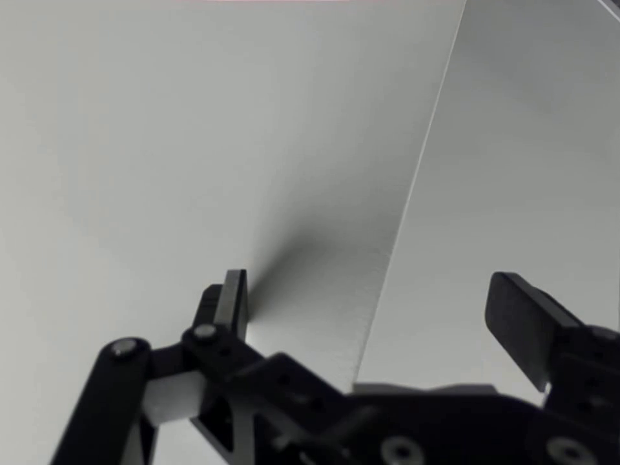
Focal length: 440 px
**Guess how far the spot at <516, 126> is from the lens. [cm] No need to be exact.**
About 87 cm from the camera.

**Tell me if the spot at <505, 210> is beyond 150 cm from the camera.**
no

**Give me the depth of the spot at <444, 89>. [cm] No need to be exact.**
About 79 cm from the camera.

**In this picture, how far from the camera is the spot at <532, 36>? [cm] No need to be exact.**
About 99 cm.

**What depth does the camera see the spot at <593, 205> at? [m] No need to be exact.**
Estimated at 0.92 m.

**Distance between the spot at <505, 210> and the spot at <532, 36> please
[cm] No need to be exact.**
The distance is about 46 cm.

